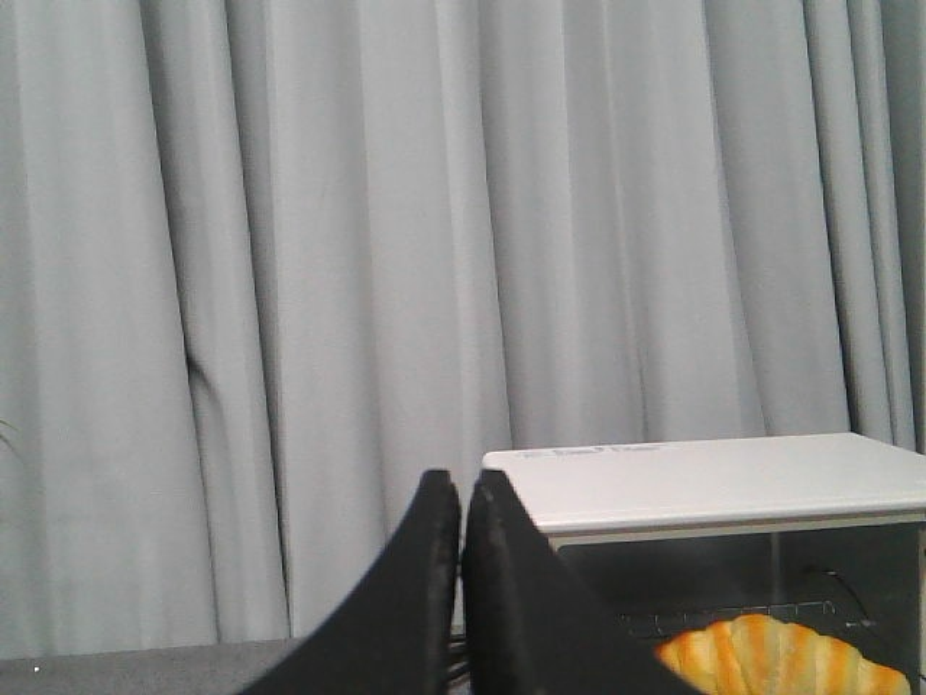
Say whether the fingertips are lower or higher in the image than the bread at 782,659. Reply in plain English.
In the image, the fingertips appear higher than the bread at 782,659.
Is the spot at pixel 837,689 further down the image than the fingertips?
Yes.
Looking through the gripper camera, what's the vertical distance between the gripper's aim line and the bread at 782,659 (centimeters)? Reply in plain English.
Viewed through the wrist-mounted camera, the bread at 782,659 is displaced vertically from the gripper's boresight by 29 cm down.
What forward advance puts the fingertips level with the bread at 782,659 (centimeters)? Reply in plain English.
The axial distance from the jaws to the bread at 782,659 is 25 cm.
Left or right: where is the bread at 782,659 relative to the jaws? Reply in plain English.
The bread at 782,659 lies to the gripper's right.
